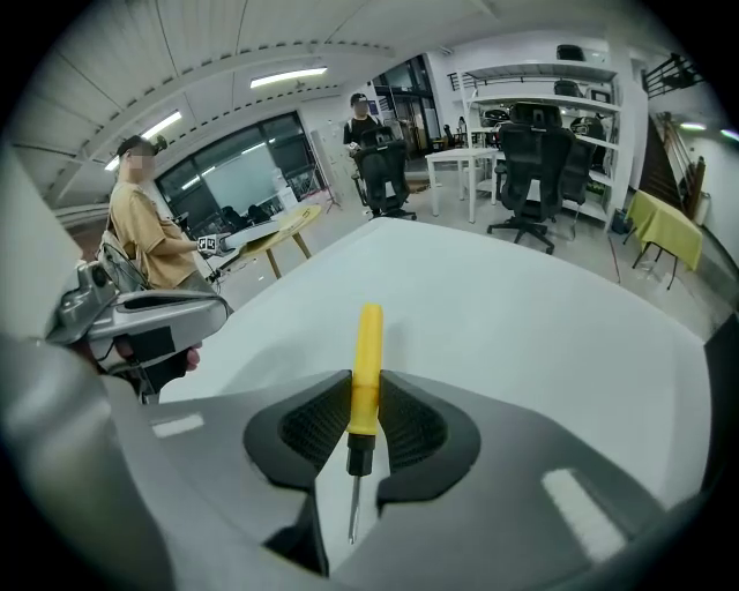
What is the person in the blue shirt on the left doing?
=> The shirt is tan, not blue; they're standing by a table.
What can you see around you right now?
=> I can see a yellow-handled screwdriver in a gripper, white tables, black office chairs, white shelves, a table with a yellow-green cover, and two people.
Say the depth of the screwdriver seen at <367, 345>. Answer in inches. Return JSON.
=> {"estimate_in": 5}
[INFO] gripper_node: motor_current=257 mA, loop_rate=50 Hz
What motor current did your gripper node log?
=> The gripper node logged a motor current of 257 mA.
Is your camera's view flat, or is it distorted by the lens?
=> Strongly distorted, like a fisheye.
